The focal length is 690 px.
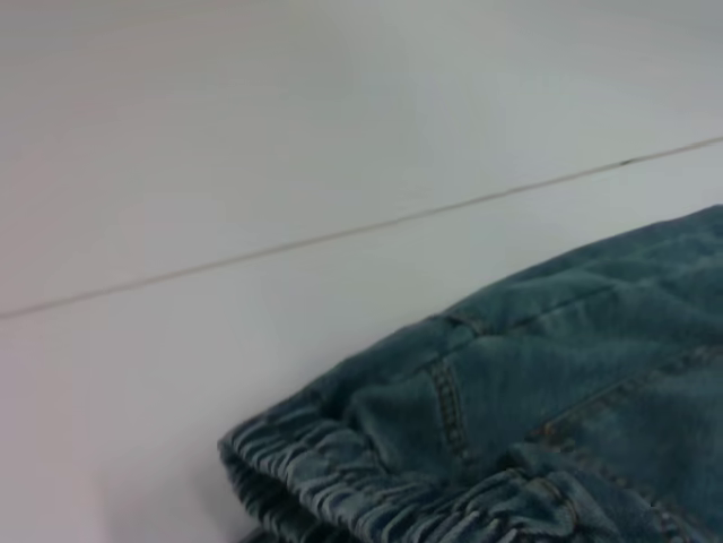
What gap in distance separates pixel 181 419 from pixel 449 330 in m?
0.13

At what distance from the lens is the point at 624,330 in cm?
35.2

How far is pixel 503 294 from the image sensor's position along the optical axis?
13.41 inches

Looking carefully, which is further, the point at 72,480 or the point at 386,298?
the point at 386,298

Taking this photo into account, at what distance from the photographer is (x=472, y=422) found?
291mm

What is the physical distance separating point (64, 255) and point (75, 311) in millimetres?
48

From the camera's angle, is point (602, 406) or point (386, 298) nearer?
point (602, 406)

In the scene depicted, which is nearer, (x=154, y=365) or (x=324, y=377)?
(x=324, y=377)

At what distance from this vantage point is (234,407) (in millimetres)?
316

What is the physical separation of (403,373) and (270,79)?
0.37 metres

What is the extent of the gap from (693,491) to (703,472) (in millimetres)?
12

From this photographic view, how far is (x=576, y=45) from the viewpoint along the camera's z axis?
2.374 feet

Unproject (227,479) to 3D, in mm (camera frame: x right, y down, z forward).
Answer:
(-52, 85, 288)

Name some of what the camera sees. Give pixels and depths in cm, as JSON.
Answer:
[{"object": "waist", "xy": [338, 475], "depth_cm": 25.6}]

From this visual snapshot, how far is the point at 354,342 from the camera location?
14.00 inches

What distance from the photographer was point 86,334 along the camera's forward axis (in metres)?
0.34

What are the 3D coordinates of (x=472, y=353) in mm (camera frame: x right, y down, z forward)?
(52, 34, 301)

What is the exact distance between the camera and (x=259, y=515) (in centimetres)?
25.5
